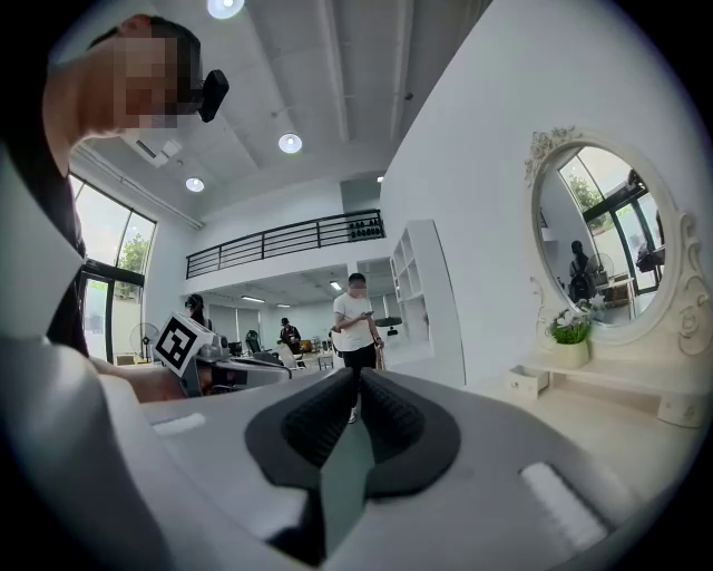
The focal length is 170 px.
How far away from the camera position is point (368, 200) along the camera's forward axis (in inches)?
181.93

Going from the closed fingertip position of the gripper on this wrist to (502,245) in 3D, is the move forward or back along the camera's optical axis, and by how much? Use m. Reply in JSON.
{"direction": "forward", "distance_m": 0.571}

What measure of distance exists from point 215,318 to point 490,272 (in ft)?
25.999

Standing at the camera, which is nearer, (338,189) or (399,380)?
(399,380)

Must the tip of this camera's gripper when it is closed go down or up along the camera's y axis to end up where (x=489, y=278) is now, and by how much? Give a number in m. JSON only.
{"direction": "up", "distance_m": 0.095}

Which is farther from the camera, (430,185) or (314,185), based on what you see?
(314,185)

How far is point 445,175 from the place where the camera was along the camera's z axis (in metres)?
1.043

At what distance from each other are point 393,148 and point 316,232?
144.03 inches

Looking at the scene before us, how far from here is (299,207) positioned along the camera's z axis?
458.6cm

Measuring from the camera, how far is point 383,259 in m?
3.756

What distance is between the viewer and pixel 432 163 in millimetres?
1154

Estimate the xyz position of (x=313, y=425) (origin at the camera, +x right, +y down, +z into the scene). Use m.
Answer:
(-0.021, 0.068, 0.066)

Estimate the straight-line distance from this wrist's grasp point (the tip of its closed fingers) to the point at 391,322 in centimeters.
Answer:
272.2

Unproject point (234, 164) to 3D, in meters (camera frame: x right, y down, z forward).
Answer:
(-3.876, -3.850, 3.960)

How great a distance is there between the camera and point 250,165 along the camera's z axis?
4.183 meters

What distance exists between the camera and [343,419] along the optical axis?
0.299ft

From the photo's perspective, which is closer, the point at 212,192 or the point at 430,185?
the point at 430,185

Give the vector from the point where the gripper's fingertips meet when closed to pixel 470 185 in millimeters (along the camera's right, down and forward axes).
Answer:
(691, -650, 699)

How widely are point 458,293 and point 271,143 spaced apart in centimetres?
581.5

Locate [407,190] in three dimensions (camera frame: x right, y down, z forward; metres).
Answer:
(0.650, -1.220, 1.937)

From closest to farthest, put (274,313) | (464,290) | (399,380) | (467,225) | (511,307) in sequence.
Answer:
(399,380)
(511,307)
(467,225)
(464,290)
(274,313)

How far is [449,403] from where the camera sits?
61 mm

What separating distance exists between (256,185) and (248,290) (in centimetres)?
348.7

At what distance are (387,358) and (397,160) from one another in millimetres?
2503

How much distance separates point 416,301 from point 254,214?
17.589ft

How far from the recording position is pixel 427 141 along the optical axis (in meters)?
1.118

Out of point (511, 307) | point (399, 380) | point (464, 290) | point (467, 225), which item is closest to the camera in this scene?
point (399, 380)
